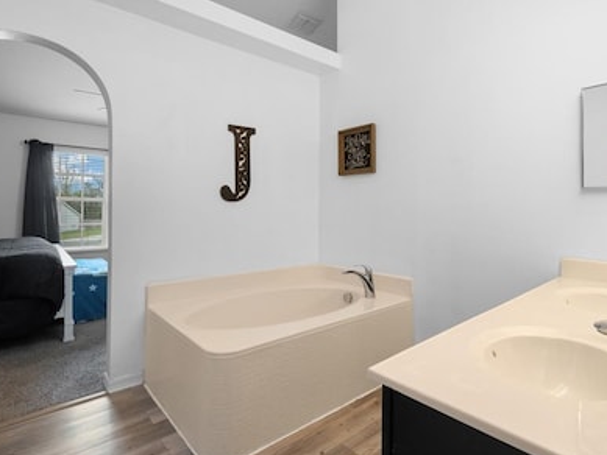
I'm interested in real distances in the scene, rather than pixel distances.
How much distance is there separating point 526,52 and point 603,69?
38 centimetres

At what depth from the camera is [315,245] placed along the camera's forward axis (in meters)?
3.15

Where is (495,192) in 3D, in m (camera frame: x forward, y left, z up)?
(2.02, -1.09, 0.21)

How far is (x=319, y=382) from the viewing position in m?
1.93

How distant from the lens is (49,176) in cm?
558

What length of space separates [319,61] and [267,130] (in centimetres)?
65

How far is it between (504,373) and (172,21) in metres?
2.53

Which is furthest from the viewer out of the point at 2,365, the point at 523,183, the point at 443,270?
the point at 2,365

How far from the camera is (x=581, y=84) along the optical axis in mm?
1709

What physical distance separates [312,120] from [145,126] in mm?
1314

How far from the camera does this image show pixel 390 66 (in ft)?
8.16

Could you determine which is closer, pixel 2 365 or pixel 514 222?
pixel 514 222

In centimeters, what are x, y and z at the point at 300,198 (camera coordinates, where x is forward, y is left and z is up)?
(304, 1, 25)

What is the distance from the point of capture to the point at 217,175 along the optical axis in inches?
104

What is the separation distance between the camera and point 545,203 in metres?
1.85

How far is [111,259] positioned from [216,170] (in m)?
0.86

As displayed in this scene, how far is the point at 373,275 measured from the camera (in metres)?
2.65

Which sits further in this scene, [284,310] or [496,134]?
[284,310]

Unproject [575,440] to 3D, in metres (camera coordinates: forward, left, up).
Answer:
(0.61, -0.45, -0.35)

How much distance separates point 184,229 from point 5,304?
1.67m

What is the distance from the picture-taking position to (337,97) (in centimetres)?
290

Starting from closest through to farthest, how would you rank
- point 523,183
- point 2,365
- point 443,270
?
point 523,183
point 443,270
point 2,365
